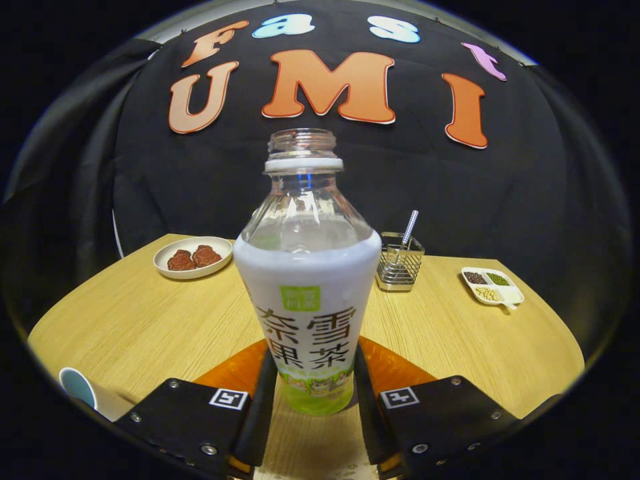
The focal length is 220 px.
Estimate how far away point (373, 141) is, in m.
0.48
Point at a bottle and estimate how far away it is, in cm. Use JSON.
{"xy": [308, 244], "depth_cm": 7.1}
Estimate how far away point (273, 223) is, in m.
0.08
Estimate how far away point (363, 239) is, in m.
0.08
